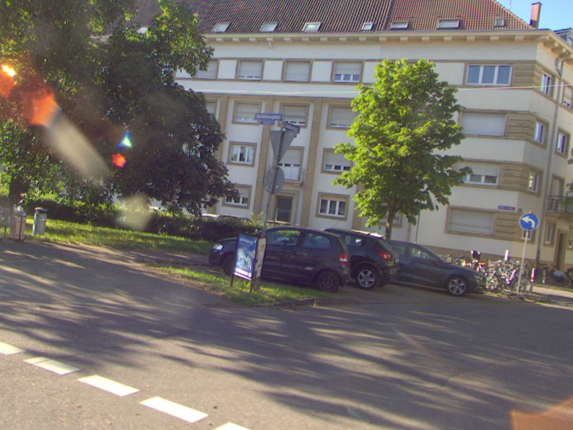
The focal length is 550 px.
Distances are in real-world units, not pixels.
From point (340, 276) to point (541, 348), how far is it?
16.7ft

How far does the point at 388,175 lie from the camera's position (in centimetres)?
2530

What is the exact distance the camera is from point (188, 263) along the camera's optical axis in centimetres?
1560

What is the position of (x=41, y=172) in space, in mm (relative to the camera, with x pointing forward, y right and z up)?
(16832, -7858, 1322)

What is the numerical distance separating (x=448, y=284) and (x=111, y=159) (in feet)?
37.0

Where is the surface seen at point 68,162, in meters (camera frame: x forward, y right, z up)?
(15.52, -6.42, 1.49)

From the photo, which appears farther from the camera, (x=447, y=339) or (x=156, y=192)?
(x=156, y=192)

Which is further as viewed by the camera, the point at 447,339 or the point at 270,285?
the point at 270,285

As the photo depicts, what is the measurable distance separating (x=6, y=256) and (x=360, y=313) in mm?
7485

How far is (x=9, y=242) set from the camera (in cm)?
1326

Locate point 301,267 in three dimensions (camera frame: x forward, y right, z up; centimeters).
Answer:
(1422, 34, -128)

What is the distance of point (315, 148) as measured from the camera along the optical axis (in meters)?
40.9

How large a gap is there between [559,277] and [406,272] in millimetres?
20844

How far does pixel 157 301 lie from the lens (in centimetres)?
970

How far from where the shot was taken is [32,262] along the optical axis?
1079 cm

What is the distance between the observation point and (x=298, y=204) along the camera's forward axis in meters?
41.5

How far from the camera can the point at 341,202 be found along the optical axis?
4124cm

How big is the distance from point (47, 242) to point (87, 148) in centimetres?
280

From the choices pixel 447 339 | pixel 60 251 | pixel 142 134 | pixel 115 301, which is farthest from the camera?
pixel 142 134

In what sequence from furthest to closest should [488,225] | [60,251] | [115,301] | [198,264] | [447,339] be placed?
1. [488,225]
2. [198,264]
3. [60,251]
4. [447,339]
5. [115,301]

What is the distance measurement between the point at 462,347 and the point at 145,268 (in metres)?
7.20

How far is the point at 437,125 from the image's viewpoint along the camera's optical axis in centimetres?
2564

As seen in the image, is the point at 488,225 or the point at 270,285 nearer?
the point at 270,285
